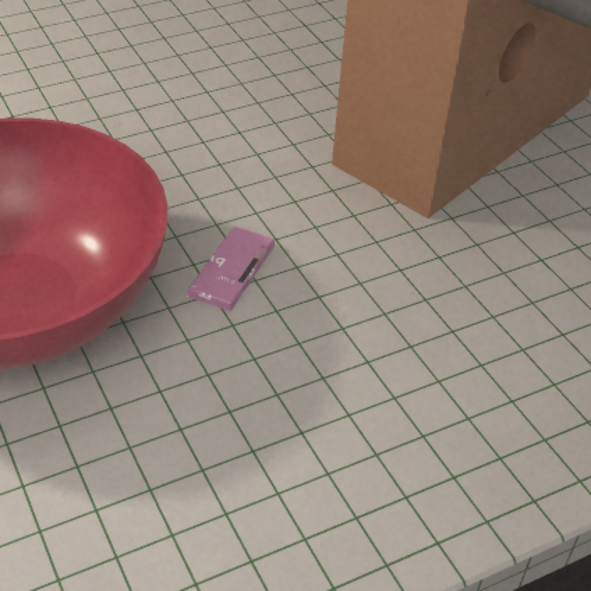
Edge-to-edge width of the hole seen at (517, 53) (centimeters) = 3.7
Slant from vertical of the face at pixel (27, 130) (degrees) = 11
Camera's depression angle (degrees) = 44
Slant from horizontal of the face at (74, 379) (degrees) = 0
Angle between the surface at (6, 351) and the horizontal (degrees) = 74
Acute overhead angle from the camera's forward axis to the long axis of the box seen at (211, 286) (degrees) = 20
